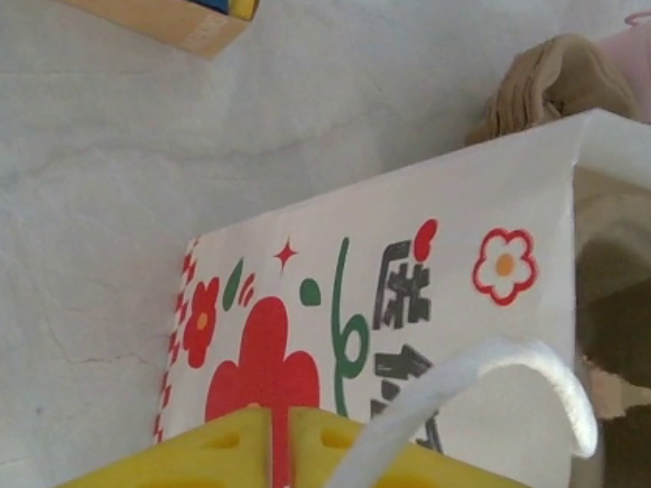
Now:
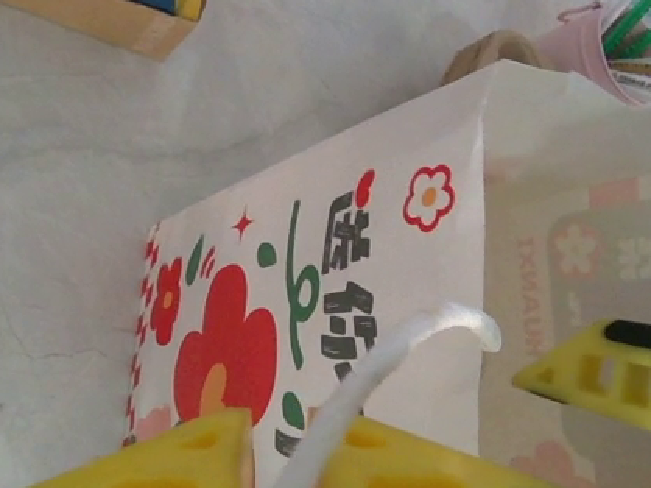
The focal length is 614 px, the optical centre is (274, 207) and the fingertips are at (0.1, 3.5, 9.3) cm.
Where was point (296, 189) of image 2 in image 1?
[346, 225]
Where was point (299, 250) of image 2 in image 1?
[347, 295]
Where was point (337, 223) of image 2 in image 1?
[391, 274]
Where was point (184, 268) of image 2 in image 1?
[221, 291]
